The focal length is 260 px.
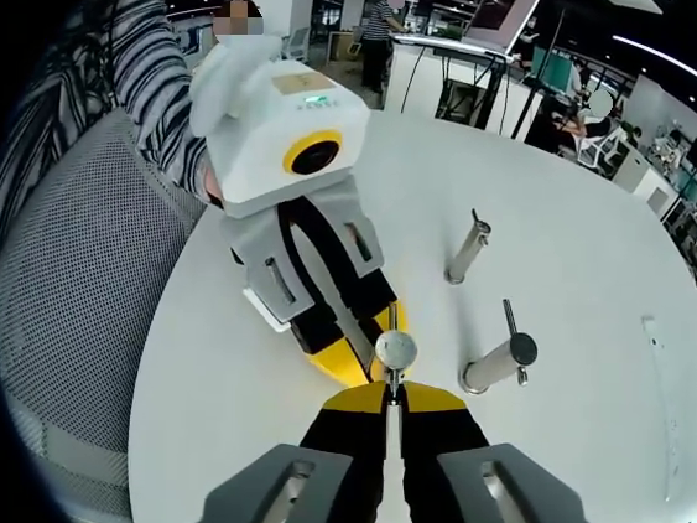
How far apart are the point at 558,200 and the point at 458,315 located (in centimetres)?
31.8

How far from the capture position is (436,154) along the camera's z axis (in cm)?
35.2

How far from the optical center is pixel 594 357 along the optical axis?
15.9 cm

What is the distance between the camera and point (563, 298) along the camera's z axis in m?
0.203

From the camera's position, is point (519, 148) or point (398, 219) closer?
point (398, 219)

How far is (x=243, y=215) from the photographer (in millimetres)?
124

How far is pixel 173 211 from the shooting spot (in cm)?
24.0

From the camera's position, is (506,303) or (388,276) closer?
(506,303)

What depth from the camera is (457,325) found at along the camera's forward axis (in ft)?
0.614

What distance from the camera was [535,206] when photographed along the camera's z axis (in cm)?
29.6

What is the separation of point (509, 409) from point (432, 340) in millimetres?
83

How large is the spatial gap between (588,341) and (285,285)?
281 mm

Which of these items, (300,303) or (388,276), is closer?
(300,303)

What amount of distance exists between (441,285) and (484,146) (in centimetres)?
33.7

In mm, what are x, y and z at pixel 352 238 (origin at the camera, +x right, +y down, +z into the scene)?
(2, -13, 154)

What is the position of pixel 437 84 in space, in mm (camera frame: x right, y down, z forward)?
(625, -1342, 1571)

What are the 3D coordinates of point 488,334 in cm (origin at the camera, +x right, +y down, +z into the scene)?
(11.0, 5.8, 18.2)

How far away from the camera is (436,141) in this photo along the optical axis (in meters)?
0.380

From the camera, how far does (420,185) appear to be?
297 mm

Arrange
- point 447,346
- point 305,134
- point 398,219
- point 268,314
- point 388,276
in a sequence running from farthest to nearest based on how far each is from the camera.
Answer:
point 398,219 → point 388,276 → point 447,346 → point 268,314 → point 305,134

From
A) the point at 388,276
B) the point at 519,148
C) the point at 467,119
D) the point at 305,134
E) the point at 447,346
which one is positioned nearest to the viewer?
the point at 305,134

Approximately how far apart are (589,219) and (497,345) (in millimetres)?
342

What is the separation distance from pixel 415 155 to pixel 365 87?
3.228m
